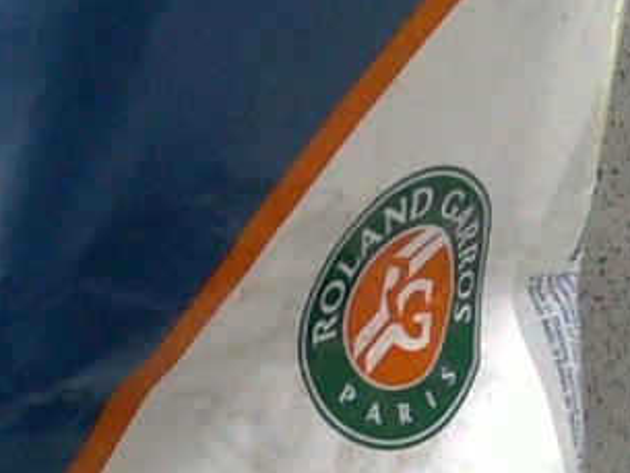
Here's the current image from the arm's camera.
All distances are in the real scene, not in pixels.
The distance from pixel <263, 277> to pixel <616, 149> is 13 cm.
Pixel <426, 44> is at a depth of 9 cm.
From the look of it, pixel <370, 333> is 10 cm from the camera.
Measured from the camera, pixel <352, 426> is 10 cm away.
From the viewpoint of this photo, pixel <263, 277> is 8 cm away.
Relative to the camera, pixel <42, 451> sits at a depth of 7 cm.
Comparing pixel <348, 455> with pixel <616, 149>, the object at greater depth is pixel <616, 149>.
